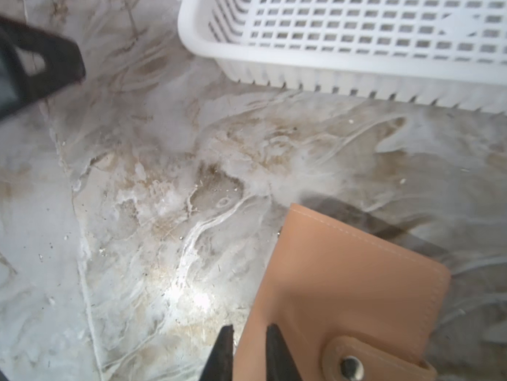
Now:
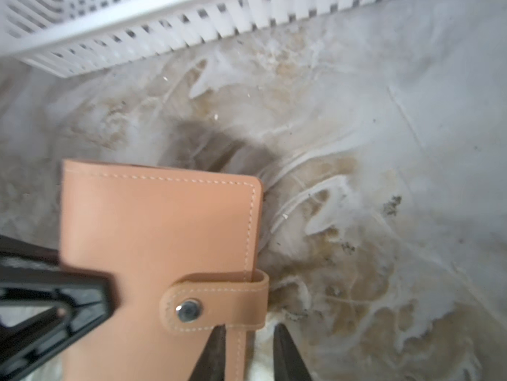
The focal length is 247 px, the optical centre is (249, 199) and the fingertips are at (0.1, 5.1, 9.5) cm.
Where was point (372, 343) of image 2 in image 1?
out of view
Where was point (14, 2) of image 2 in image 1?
out of view
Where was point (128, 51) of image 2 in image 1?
[323, 85]
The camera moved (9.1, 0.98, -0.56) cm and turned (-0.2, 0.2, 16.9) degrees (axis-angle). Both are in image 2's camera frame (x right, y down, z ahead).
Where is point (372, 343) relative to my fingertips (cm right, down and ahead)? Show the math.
In image 1: out of view, so can't triangulate
Depth ≈ 10.8 cm
Right of the camera ≈ 5.4 cm
Down from the camera ≈ 5.9 cm
From the fingertips = (right, down, depth) − fingertips = (5.4, 5.9, 10.8) − (0.1, 5.1, 9.5) = (5.3, 0.8, 1.3) cm
If I closed now, would that point be between the fingertips? no
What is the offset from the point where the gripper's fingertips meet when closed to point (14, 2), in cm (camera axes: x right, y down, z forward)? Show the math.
In image 1: out of view, so can't triangulate
Depth ≈ 14.6 cm
Right of the camera ≈ -14.0 cm
Down from the camera ≈ -10.9 cm
From the fingertips = (right, down, depth) − fingertips = (-14.0, -10.9, 14.6) − (0.1, 5.1, 9.5) = (-14.1, -16.0, 5.1) cm
If I closed now, would that point be between the fingertips? no
